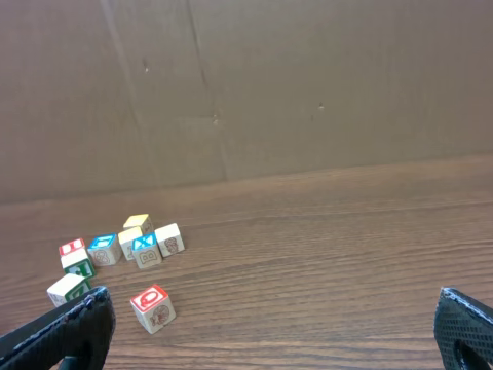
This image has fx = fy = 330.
Sideways adjustment for the pale shell block seen at x=168, y=236? Give it in centimetres. Roughly is fine. Tell me briefly.
Close to 14 cm to the left.

The red-lettered block seen at x=150, y=303 is to the right of the end effector, true?
No

What's the depth of the red-lettered block seen at x=150, y=303 in this frame? Give it in centimetres. Roughly is fine. Tell me briefly.
Depth: 33 cm.

What is the remaining forward travel for the fingers to reach the pale shell block seen at x=168, y=236? Give it in centimetres. Roughly is fine. Tell me briefly.
Approximately 30 cm.

